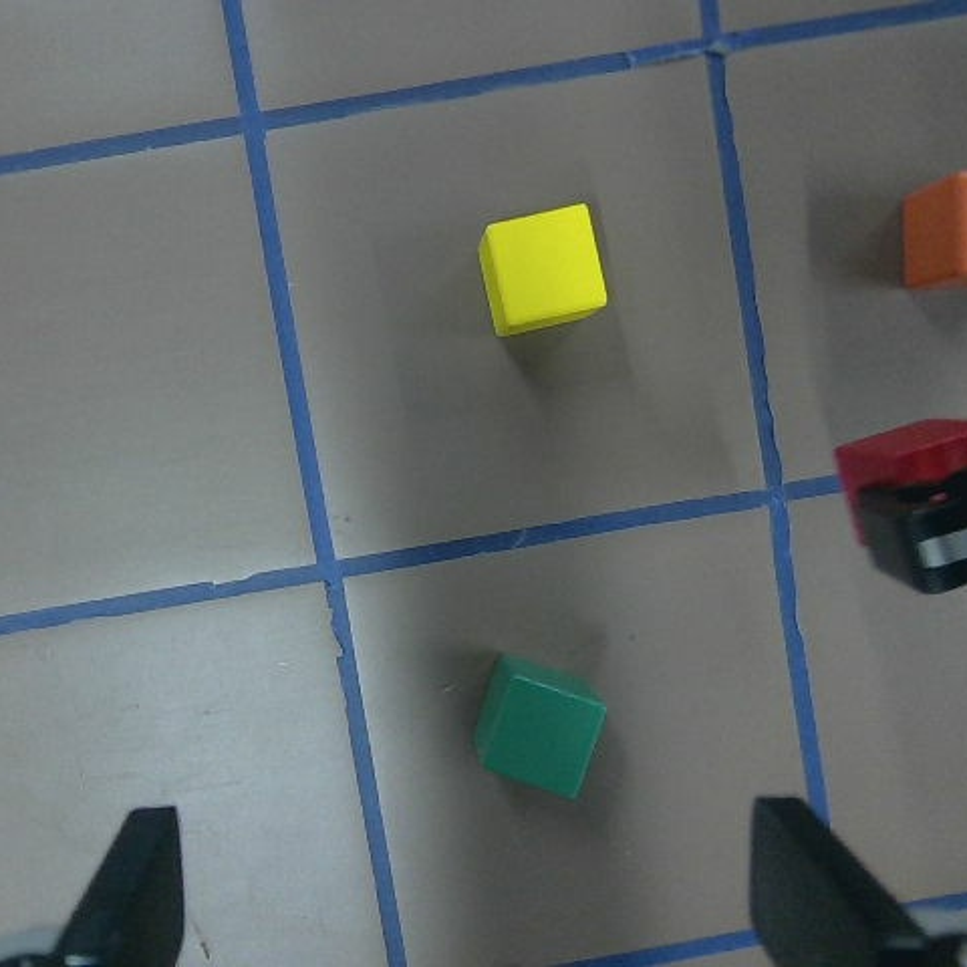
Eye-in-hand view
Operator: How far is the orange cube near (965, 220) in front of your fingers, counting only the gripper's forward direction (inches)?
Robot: 11.8 inches
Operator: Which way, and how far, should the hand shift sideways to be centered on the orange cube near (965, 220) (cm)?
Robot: right by 26.5 centimeters
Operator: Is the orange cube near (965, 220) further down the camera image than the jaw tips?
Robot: no
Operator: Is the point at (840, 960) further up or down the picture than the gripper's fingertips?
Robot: down
